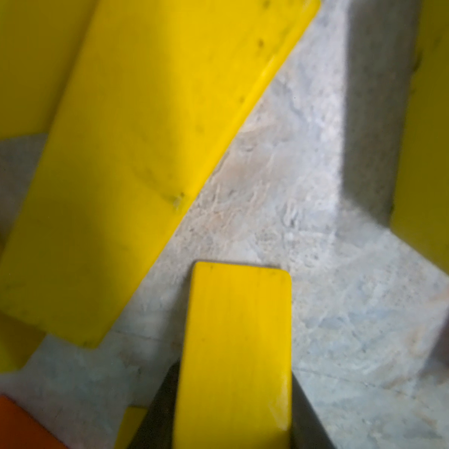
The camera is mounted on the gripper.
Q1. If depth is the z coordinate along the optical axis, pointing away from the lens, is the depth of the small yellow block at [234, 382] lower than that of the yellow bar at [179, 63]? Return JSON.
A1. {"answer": "no"}

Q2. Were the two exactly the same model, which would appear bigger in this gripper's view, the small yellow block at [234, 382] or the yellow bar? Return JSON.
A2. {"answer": "the yellow bar"}

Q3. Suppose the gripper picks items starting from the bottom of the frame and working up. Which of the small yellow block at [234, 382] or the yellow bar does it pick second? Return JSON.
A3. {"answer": "the yellow bar"}

